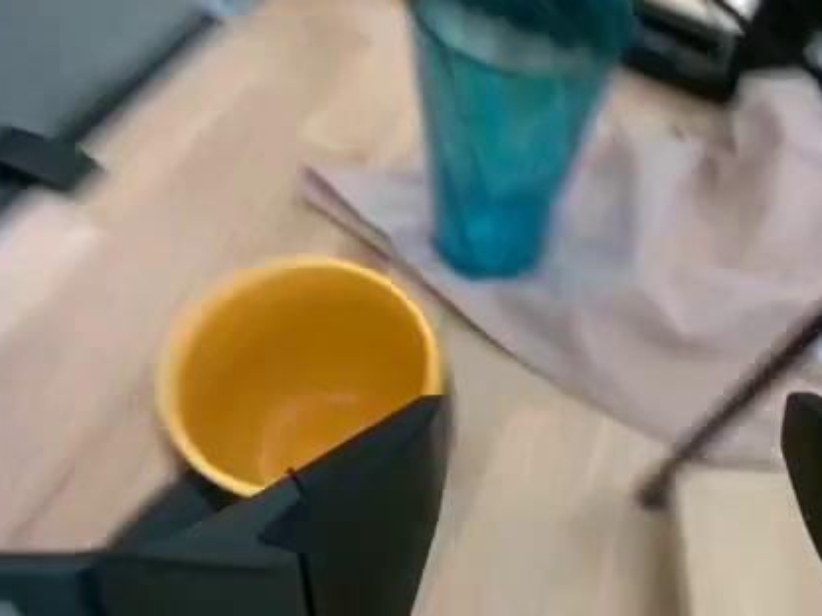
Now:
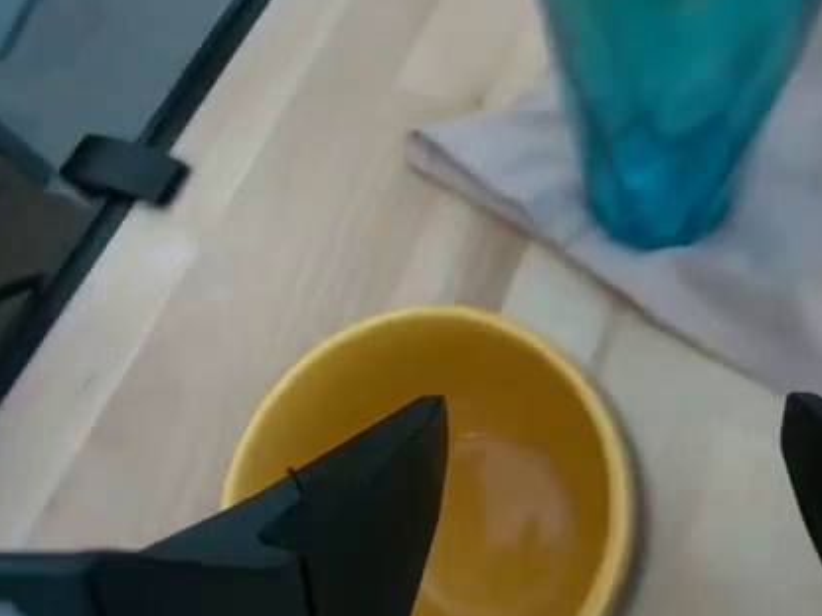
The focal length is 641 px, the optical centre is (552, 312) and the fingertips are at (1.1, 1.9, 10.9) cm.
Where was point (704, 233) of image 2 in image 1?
[516, 272]
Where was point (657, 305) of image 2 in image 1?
[479, 317]
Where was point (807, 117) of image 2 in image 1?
[596, 203]
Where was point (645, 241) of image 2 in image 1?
[475, 272]
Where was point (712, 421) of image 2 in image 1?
[507, 400]
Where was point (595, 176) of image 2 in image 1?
[445, 219]
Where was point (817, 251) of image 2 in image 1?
[592, 293]
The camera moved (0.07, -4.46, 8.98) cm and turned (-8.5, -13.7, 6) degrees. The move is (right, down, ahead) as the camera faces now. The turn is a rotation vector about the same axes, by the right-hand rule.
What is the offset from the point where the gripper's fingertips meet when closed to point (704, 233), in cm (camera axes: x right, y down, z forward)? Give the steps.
In image 1: (516, 272)
Lens distortion: small
Corrected for the turn = (516, 272) rotated by (8.5, 13.7, -6) degrees = (662, 169)
Shift in y = 169 - 233 = -64 px
Pixels from centre = 169 - 312 = -143 px
Depth = (focal length * move down - pixels from centre * move ahead) / shift = (641 * (-4.46) - (-143) * 8.98) / (-64) = (-2858.86 - (-1284.14)) / (-64) = -1574.72 / (-64) = 24.6 cm
Right of the camera = (x - centre x) * depth / focal length = (704 - 552) * 24.6 / 641 = 5.8 cm
Down from the camera = (y - centre y) * depth / focal length = (233 - 312) * 24.6 / 641 = -3.0 cm
Offset = (right, down, depth) - fingertips = (5.8, -3.0, 24.6) - (1.1, 1.9, 10.9) = (4.7, -4.9, 13.7) cm
If I closed now, would that point be between the fingertips? no
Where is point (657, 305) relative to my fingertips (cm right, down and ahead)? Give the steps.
In image 1: (479, 317)
Lens distortion: small
Corrected for the turn = (479, 317) rotated by (8.5, 13.7, -6) degrees = (629, 221)
Shift in y = 221 - 305 = -84 px
Pixels from centre = 221 - 312 = -91 px
Depth = (focal length * move down - pixels from centre * move ahead) / shift = (641 * (-4.46) - (-91) * 8.98) / (-84) = (-2858.86 - (-817.18)) / (-84) = -2041.68 / (-84) = 24.3 cm
Right of the camera = (x - centre x) * depth / focal length = (657 - 552) * 24.3 / 641 = 4.0 cm
Down from the camera = (y - centre y) * depth / focal length = (305 - 312) * 24.3 / 641 = -0.3 cm
Offset = (right, down, depth) - fingertips = (4.0, -0.3, 24.3) - (1.1, 1.9, 10.9) = (2.9, -2.2, 13.4) cm
If I closed now, would that point be between the fingertips? no
